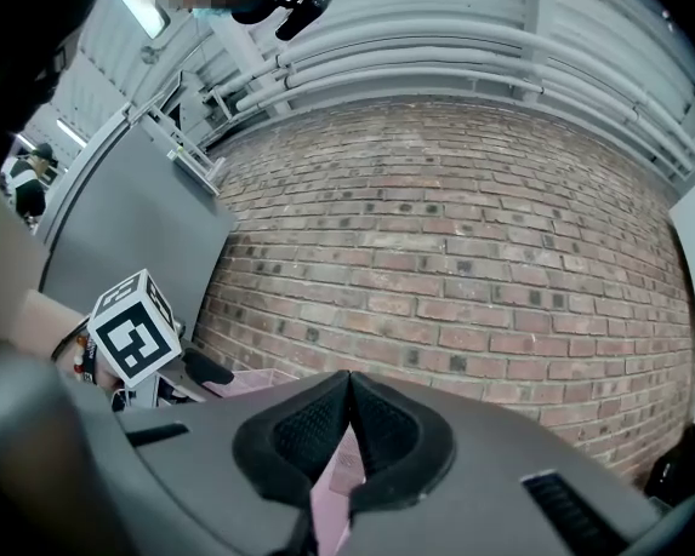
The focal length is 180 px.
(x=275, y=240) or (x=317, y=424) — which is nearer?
(x=317, y=424)

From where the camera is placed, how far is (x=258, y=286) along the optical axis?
1.884 ft

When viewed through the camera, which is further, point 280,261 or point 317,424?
point 280,261

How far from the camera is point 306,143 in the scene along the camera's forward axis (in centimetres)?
82.5

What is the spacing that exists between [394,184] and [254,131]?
4.829 ft

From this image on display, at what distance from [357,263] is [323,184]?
0.374 meters

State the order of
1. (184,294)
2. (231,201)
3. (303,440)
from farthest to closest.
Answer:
1. (231,201)
2. (184,294)
3. (303,440)

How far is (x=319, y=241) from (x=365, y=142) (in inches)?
20.54

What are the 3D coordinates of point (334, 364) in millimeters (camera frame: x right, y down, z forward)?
(-33, 212, 425)

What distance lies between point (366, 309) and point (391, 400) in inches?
14.94

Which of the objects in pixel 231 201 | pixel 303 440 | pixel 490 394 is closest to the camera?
pixel 303 440

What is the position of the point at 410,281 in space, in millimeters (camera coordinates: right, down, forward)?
(157, 9, 441)

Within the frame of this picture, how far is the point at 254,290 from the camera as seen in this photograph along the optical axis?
1.890ft

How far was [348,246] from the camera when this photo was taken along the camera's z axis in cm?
52.7

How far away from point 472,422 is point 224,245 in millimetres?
910

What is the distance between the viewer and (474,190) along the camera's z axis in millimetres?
472

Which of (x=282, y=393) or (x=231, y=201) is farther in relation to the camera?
(x=231, y=201)

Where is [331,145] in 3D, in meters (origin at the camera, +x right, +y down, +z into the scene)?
(-0.075, -0.617, 0.747)

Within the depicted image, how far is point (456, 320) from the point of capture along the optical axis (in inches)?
14.89

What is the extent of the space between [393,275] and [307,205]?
0.413 meters

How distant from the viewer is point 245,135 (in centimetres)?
124.0

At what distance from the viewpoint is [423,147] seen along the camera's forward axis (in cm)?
59.4

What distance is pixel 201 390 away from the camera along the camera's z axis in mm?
139
